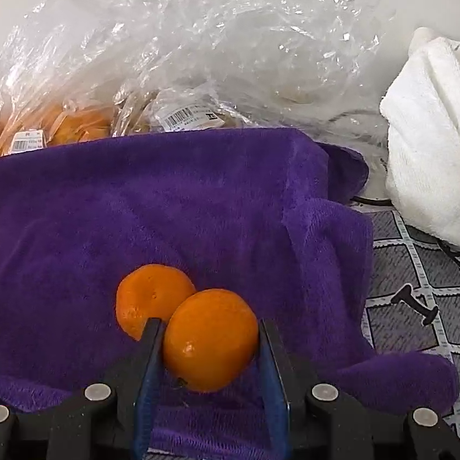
**Question:** Give me the direct distance from the larger orange at (211, 335) to the purple towel at (245, 209).
**Answer:** The direct distance between the larger orange at (211, 335) and the purple towel at (245, 209) works out to 14.7 cm.

**Question:** Give your best guess for how wide the larger orange at (211, 335) is.
**Answer:** The larger orange at (211, 335) has a width of 3.4 cm.

**Question:** Estimate depth: the white cloth at (459, 171).
**Answer:** The white cloth at (459, 171) appears at a camera distance of 16.3 cm.

**Question:** Estimate depth: the purple towel at (245, 209).
**Answer:** Relative to the camera, the purple towel at (245, 209) sits at a depth of 23.9 cm.

